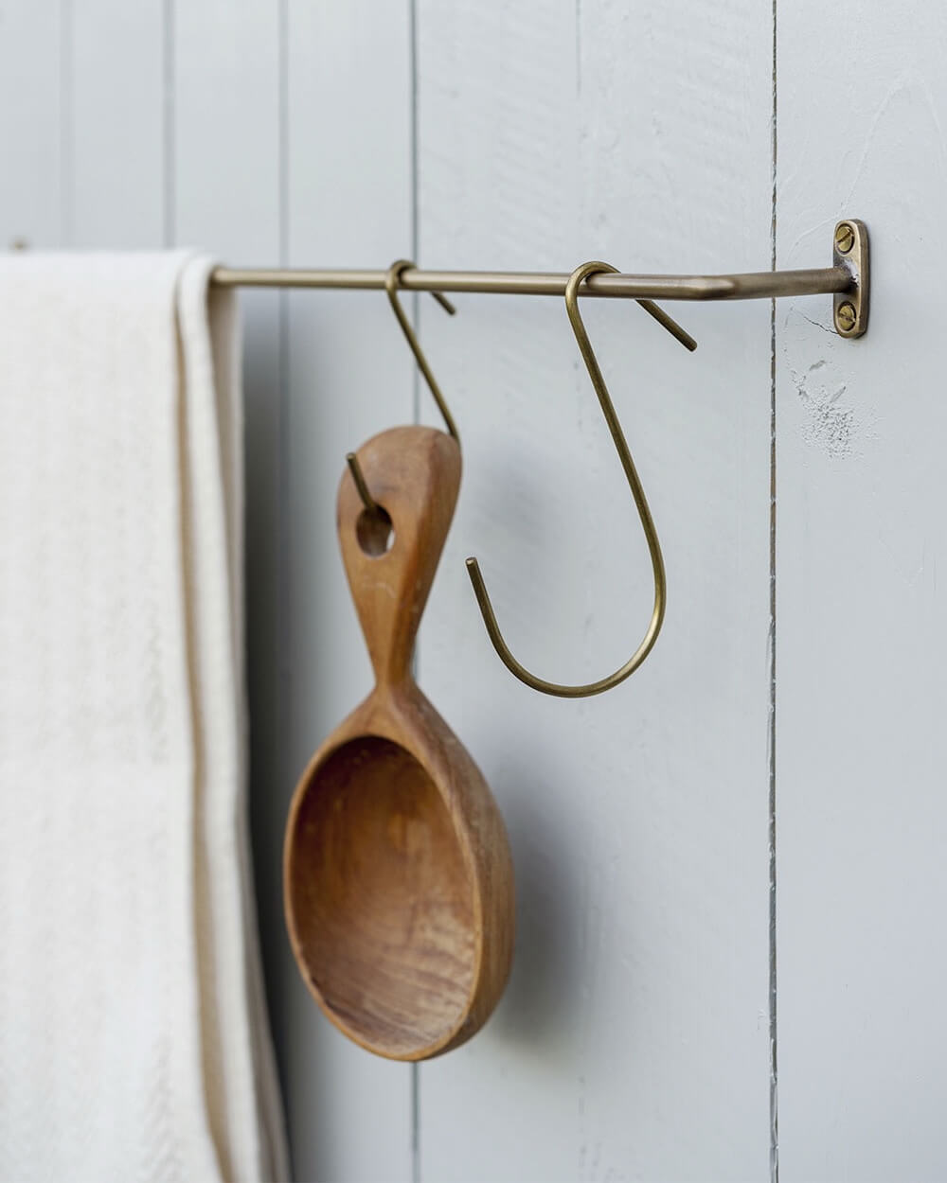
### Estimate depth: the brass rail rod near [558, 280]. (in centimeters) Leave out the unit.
56.6

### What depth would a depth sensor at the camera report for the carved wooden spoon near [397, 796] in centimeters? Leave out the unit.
62.0

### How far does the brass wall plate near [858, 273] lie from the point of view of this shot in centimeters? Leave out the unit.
54.1

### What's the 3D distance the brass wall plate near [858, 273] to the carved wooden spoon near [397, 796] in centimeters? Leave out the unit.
20.8

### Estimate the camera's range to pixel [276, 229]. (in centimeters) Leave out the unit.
70.2

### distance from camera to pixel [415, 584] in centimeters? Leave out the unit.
59.7

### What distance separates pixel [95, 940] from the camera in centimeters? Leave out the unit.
67.2

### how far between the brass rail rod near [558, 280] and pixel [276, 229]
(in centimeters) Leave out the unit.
16.8

